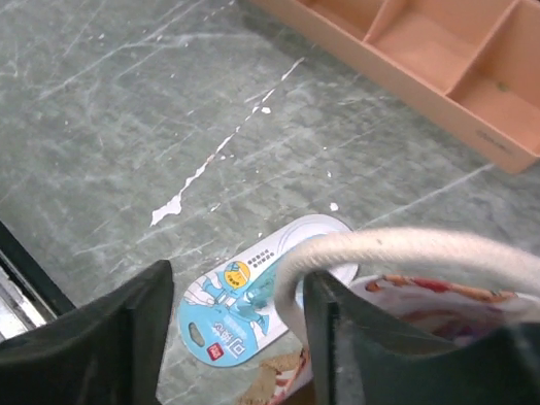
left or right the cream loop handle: right
